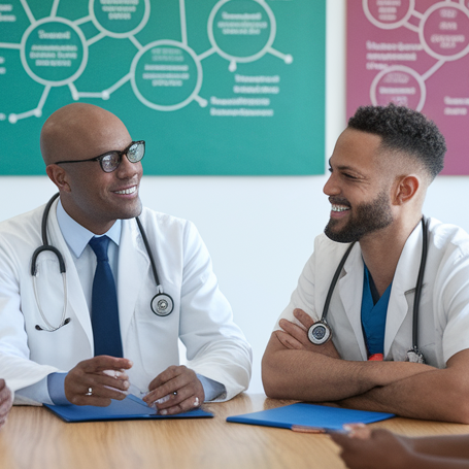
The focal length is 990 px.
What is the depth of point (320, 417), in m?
2.199
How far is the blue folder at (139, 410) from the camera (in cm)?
225.6
